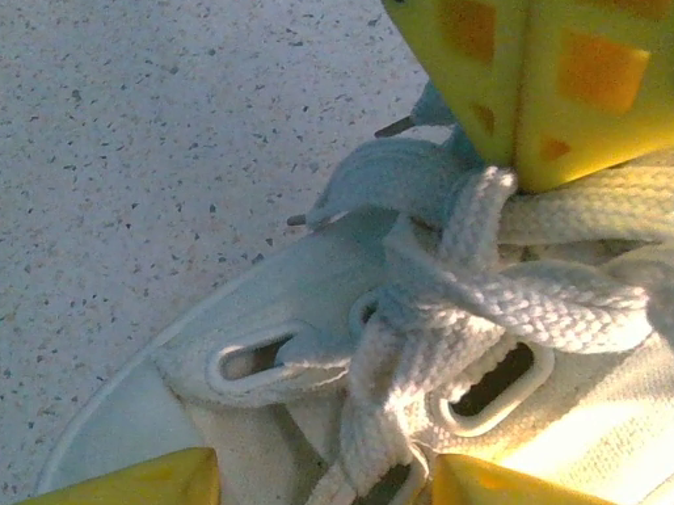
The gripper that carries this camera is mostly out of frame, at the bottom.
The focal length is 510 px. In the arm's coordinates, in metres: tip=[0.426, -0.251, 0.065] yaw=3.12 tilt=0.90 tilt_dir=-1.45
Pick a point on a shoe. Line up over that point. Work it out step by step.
Shoe: pixel (547, 335)
Spot straight below the gripper: (325, 482)
Gap right in the image ~ 0.036 m
Gap up in the image ~ 0.017 m
Image right, in the arm's axes = (cos(yaw), sin(yaw)) = (cos(3.12), sin(3.12)) = (-1.000, 0.022)
Image up, in the arm's axes = (-sin(yaw), cos(yaw)) = (-0.022, -1.000)
Move = gap right * image right + gap up * image up = 0.036 * (-1.000, 0.022) + 0.017 * (-0.022, -1.000) = (-0.036, -0.016) m
Target = tip + move = (0.426, -0.251) + (-0.036, -0.016) = (0.390, -0.267) m
Length of the move = sqrt((-0.036)**2 + (-0.016)**2) = 0.039 m
Lined up to begin with (within 0.02 m)? 0.039 >= 0.02, so no
